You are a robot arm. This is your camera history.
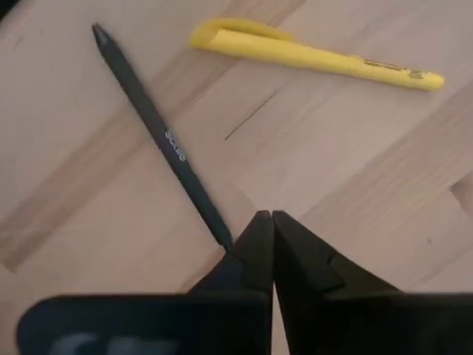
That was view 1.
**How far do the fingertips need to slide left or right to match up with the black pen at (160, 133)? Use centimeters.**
Left by 4.7 centimeters

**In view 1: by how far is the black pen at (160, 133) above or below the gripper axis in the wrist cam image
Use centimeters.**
Up by 2.1 centimeters

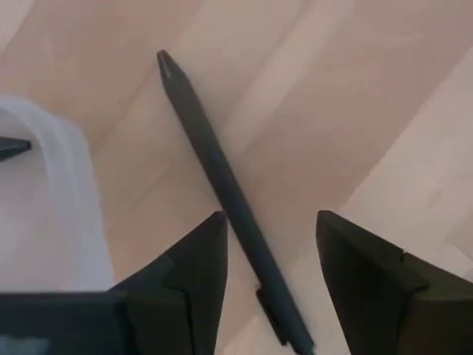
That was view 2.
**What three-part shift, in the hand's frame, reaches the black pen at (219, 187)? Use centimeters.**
Left by 1.8 centimeters, up by 0.7 centimeters and forward by 2.0 centimeters

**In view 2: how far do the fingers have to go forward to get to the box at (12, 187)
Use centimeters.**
1.1 centimeters

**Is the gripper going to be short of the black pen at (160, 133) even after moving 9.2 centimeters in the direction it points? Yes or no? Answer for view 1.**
No

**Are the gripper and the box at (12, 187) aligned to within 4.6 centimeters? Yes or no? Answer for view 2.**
No

